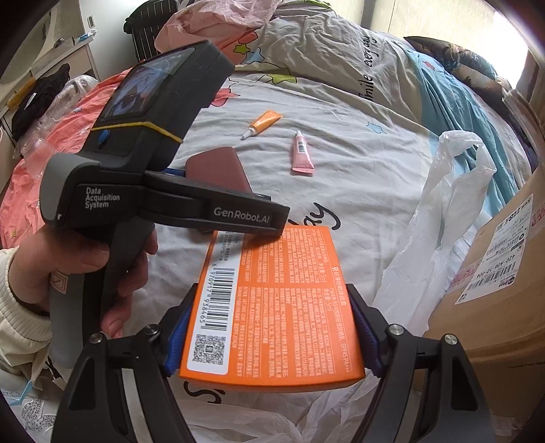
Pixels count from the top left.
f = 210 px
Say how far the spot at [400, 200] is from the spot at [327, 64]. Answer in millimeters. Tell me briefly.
Best guess: 308 mm.
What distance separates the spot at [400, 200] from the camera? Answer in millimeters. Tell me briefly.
Roughly 208 mm.
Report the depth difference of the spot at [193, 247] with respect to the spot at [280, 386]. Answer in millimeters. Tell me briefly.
Roughly 114 mm.
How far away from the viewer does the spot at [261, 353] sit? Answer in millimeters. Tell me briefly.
About 74 mm.
